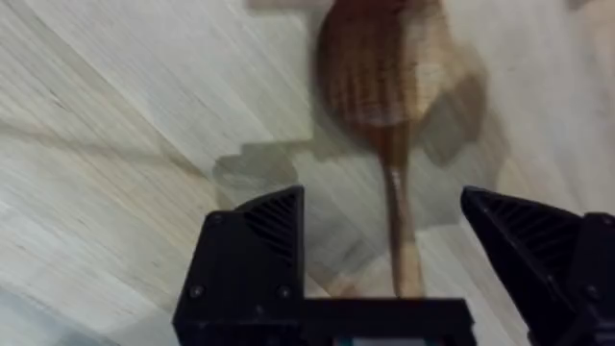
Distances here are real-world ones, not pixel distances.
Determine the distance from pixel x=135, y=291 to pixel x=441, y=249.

roughly 8.4 inches

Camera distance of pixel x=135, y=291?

roughly 9.0 inches

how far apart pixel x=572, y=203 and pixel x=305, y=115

roughly 8.3 inches

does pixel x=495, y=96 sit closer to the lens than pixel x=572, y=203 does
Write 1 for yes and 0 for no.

1

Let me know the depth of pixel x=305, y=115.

roughly 7.7 inches

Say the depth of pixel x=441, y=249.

roughly 10.0 inches

